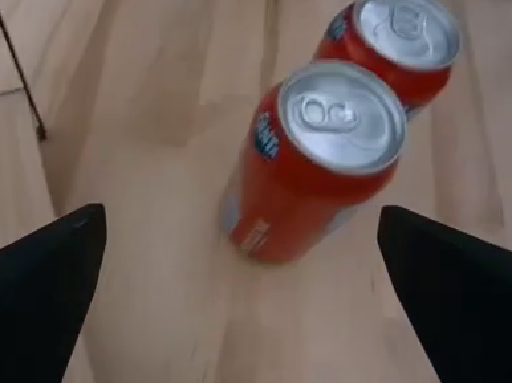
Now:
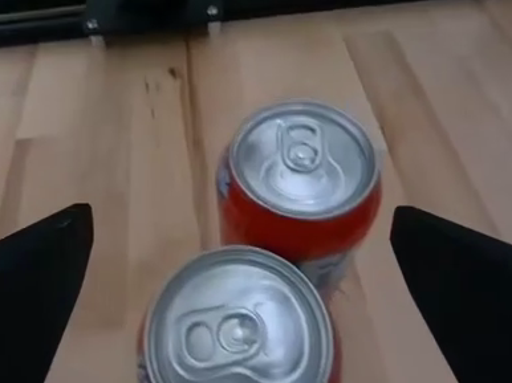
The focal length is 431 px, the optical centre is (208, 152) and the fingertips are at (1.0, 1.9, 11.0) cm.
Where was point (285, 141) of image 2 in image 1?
[395, 14]
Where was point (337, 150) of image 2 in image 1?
[431, 33]
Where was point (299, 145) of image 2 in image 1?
[404, 20]
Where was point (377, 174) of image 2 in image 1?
[455, 58]
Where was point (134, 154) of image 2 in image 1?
[218, 22]
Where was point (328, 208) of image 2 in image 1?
[417, 65]
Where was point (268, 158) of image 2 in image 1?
[379, 22]
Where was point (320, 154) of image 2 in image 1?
[419, 31]
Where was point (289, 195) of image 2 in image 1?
[391, 49]
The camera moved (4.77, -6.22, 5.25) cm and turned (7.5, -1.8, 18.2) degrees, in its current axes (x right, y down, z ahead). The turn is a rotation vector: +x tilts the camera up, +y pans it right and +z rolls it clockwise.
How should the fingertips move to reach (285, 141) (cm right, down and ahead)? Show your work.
Match in image 1: (395, 14)
Lens distortion: small
Without the rotation = (395, 14) rotated by (-7.5, 1.8, -18.2) degrees = (361, 20)
Disparity in y = 20 - 141 = -121 px
Pixels from centre = 20 - 152 = -132 px
Depth = (focal length * move down - pixels from centre * move ahead) / disparity = (431 * (-6.22) - (-132) * 5.25) / (-121) = (-2680.82 - (-693)) / (-121) = -1987.82 / (-121) = 16.4 cm
Right of the camera = (x - centre x) * depth / focal length = (285 - 208) * 16.4 / 431 = 2.9 cm
Down from the camera = (y - centre y) * depth / focal length = (141 - 152) * 16.4 / 431 = -0.4 cm
From the fingertips = (right, down, depth) - fingertips = (2.9, -0.4, 16.4) - (1.0, 1.9, 11.0) = (1.9, -2.3, 5.4) cm
Would closing now pinch that exact spot? no
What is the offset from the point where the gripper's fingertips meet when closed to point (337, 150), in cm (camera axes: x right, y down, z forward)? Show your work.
Match in image 1: (431, 33)
Lens distortion: small
Without the rotation = (431, 33) rotated by (-7.5, 1.8, -18.2) degrees = (401, 26)
Disparity in y = 26 - 150 = -124 px
Pixels from centre = 26 - 152 = -126 px
Depth = (focal length * move down - pixels from centre * move ahead) / disparity = (431 * (-6.22) - (-126) * 5.25) / (-124) = (-2680.82 - (-661.5)) / (-124) = -2019.32 / (-124) = 16.3 cm
Right of the camera = (x - centre x) * depth / focal length = (337 - 208) * 16.3 / 431 = 4.9 cm
Down from the camera = (y - centre y) * depth / focal length = (150 - 152) * 16.3 / 431 = -0.1 cm
From the fingertips = (right, down, depth) - fingertips = (4.9, -0.1, 16.3) - (1.0, 1.9, 11.0) = (3.9, -2.0, 5.3) cm
Would closing now pinch that exact spot? no
